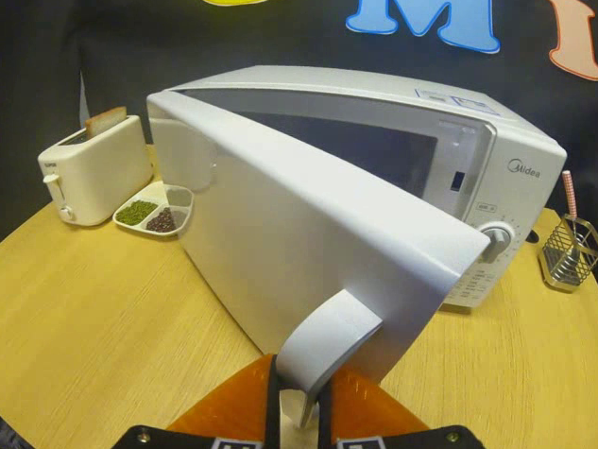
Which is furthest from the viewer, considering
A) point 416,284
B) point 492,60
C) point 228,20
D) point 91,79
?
point 91,79

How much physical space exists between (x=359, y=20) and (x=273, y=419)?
29.25 inches

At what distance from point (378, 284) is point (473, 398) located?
0.864ft

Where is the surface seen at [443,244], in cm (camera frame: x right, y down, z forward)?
(4.9, 0.7, 9.7)

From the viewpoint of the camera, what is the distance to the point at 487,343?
286 millimetres

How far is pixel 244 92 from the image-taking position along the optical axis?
25.9 centimetres

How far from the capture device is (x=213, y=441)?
6.3 centimetres

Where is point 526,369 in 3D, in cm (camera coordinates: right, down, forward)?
(26.3, 18.7, 24.5)

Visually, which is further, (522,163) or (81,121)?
(81,121)

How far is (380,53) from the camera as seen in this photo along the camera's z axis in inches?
22.10

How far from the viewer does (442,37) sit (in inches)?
19.27

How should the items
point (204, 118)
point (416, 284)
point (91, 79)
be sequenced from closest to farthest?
1. point (416, 284)
2. point (204, 118)
3. point (91, 79)

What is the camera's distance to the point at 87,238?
445mm

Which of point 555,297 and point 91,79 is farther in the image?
point 91,79

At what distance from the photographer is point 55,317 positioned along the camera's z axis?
0.982 ft

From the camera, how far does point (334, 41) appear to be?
0.569 meters

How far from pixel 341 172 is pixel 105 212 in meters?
0.502

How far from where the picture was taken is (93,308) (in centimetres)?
31.9

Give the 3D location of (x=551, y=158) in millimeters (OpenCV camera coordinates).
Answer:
(208, -66, 188)

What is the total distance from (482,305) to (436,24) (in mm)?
629

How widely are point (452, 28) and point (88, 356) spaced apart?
2.896 ft

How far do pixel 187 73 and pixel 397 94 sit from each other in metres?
0.673

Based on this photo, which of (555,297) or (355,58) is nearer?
(555,297)
